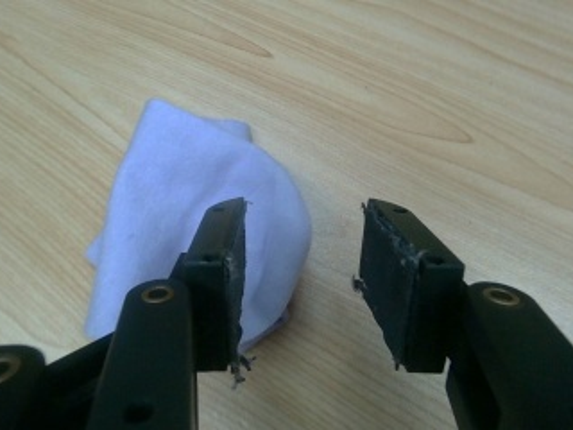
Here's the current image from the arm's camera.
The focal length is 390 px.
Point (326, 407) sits 0.128 m from the camera.
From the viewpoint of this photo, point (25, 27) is 0.199 m away.
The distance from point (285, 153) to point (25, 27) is 0.161 m.
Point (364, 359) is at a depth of 0.134 m.
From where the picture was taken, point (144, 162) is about 0.106 m away.
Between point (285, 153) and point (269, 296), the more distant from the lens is point (285, 153).
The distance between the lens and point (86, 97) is 0.180 m.
